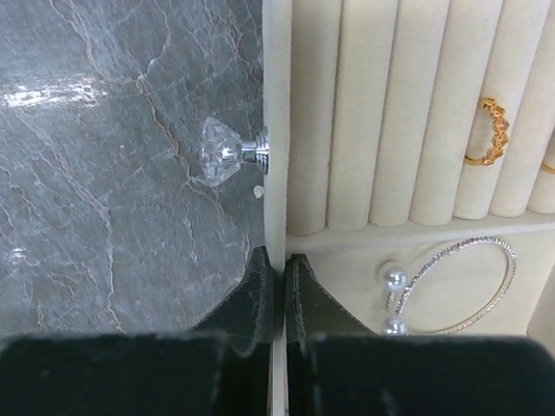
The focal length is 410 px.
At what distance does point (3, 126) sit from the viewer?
0.169m

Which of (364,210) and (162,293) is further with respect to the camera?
(162,293)

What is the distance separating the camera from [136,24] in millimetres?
163

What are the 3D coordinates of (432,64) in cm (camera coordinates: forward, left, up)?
(12.8, -5.0, 4.6)

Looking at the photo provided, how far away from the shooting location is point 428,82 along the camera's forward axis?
13.1cm

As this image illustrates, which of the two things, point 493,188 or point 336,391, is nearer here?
point 336,391

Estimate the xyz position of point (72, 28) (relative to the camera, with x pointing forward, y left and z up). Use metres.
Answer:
(0.159, 0.081, 0.071)

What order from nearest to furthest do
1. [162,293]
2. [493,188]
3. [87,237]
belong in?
[493,188], [87,237], [162,293]

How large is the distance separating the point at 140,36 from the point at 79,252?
109 mm

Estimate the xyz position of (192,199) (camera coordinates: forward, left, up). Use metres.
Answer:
(0.206, 0.043, 0.004)

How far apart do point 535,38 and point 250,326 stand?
0.416 ft

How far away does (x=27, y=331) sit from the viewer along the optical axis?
220 millimetres

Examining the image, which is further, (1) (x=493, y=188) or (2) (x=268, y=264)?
(1) (x=493, y=188)

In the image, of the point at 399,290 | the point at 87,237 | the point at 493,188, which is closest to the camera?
the point at 493,188

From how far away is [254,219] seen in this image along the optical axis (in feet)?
0.725

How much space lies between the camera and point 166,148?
0.191 m

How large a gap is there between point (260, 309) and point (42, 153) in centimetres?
14.0

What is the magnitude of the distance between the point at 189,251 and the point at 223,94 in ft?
0.283

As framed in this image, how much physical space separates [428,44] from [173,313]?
193mm

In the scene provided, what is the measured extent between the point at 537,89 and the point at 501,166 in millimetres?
29

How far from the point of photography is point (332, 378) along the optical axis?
0.108 feet

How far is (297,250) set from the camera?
15.1cm

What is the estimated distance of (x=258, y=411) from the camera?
0.062 metres
